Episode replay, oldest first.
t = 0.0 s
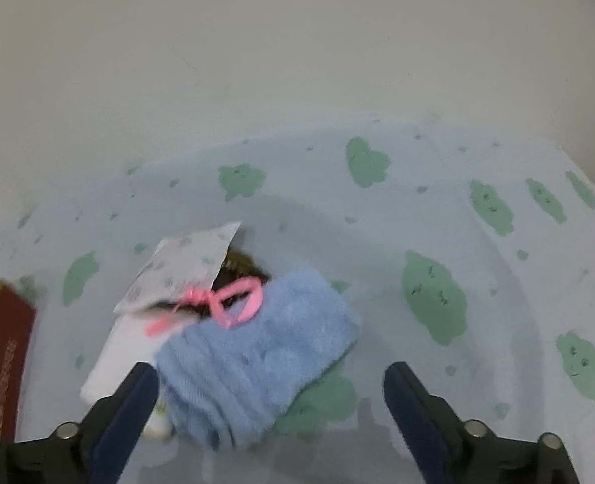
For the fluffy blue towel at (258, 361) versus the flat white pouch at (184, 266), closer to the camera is the fluffy blue towel.
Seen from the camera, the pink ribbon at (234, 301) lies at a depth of 7 inches.
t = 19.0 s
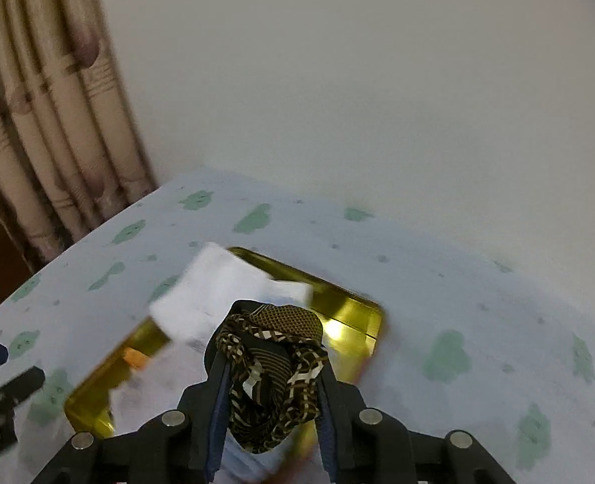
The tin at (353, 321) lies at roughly 10 inches from the camera.
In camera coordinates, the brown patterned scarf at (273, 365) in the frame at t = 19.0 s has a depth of 4 inches.
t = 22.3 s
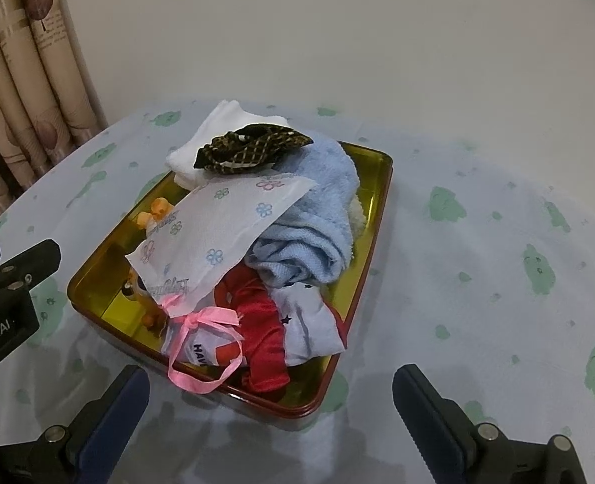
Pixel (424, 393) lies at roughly 3 inches from the camera.
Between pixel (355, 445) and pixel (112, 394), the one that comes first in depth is pixel (112, 394).
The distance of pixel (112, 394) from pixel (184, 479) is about 4 inches.
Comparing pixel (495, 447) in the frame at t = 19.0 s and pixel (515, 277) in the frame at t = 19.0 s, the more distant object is pixel (515, 277) in the frame at t = 19.0 s.
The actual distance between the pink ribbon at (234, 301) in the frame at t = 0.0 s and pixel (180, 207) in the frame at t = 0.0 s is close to 5 inches.
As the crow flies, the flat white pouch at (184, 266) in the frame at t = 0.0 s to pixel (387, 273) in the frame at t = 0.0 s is 5 inches.
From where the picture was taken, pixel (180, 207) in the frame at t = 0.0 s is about 10 inches away.
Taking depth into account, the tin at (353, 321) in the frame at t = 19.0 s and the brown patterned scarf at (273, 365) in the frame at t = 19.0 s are 7 inches apart.
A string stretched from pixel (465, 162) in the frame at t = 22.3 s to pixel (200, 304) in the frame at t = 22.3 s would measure 14 inches.
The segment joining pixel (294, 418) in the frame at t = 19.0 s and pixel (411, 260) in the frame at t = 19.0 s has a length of 11 inches.
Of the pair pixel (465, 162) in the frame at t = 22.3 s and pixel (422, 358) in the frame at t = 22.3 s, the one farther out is pixel (465, 162) in the frame at t = 22.3 s.
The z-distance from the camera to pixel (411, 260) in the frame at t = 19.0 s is 13 inches.
